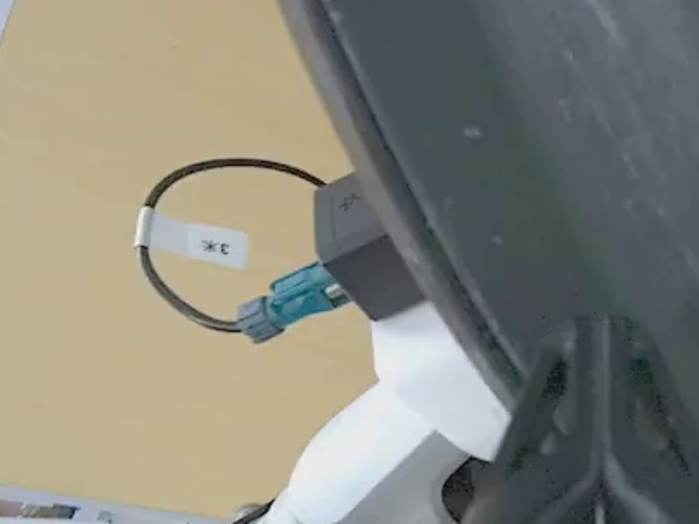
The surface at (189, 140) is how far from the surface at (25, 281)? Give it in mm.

220 mm

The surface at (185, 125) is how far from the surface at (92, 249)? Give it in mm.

162 mm

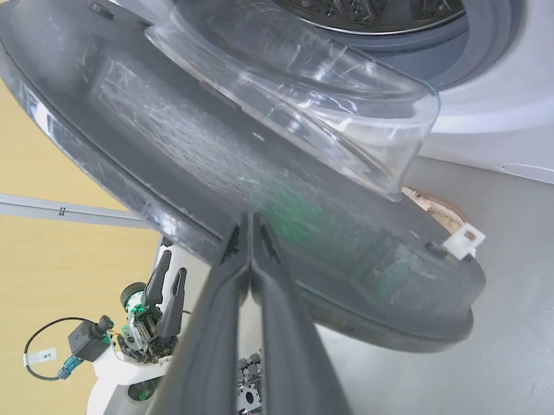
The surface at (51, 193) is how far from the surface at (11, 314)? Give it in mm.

447 mm

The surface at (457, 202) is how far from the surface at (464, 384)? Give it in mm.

347 mm

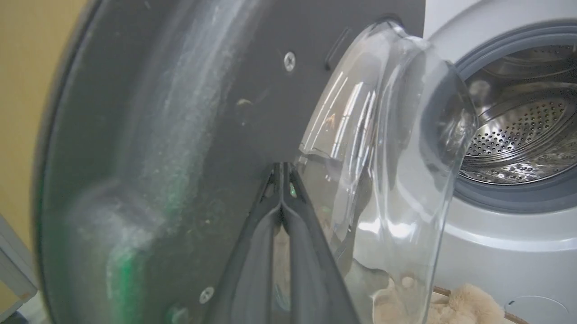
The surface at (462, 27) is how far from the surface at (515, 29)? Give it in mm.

74 mm

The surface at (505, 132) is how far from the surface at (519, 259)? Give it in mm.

410 mm

